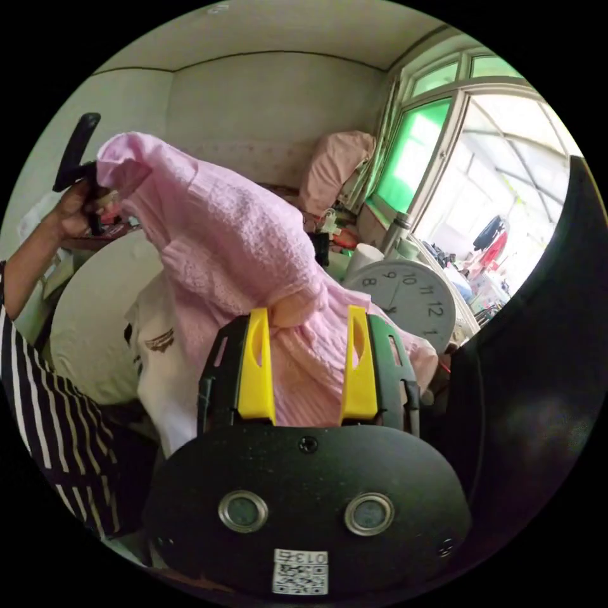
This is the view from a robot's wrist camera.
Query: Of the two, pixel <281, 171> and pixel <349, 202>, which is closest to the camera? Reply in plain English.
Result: Pretty sure it's pixel <349, 202>.
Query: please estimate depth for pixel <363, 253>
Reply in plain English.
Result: The depth is 0.7 m.
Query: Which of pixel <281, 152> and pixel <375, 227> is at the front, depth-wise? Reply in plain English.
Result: Pixel <375, 227> is nearer.
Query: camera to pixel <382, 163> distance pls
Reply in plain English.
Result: I'd estimate 1.3 m.
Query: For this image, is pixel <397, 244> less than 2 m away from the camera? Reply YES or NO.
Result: YES
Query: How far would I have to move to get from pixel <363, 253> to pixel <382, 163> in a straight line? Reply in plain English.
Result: 1.5 m or so.
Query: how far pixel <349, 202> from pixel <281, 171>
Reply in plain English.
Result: Estimated: 1.2 m.
